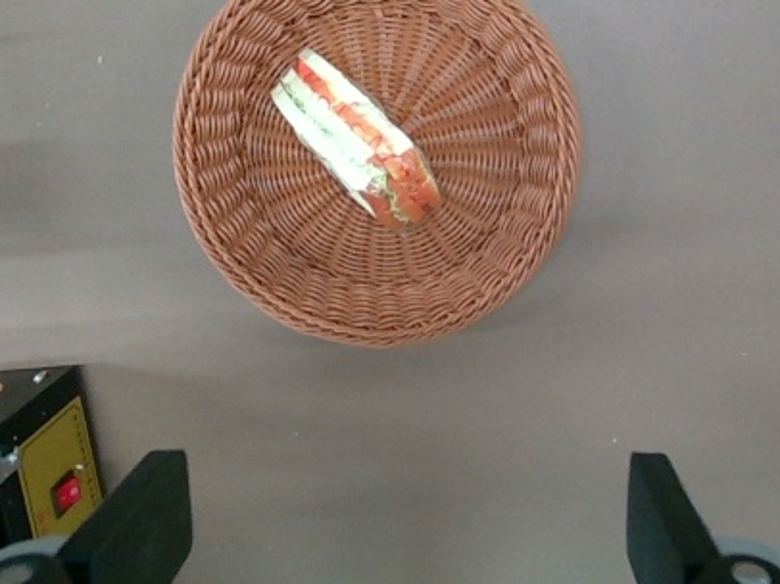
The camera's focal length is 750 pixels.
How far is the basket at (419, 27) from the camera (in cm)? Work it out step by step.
True span ≈ 29.2 cm
Edges: (197, 233), (556, 54)
Apparent span = √((556 − 197)² + (233 − 54)²) = 401 px
Distance = focal length × true span ÷ apparent span = 750 × 29.2 ÷ 401 = 54.6 cm
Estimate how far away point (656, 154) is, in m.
0.60
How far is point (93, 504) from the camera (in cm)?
61.6
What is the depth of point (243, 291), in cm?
55.4
